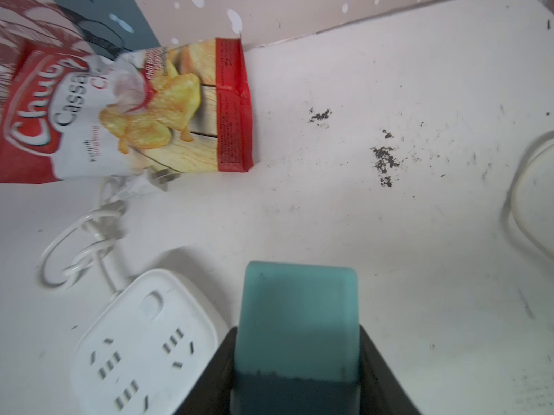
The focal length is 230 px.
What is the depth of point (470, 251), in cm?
20.7
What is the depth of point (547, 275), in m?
0.194
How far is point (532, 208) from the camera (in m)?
0.216
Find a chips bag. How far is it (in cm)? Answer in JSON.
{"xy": [97, 116], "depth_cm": 24.4}
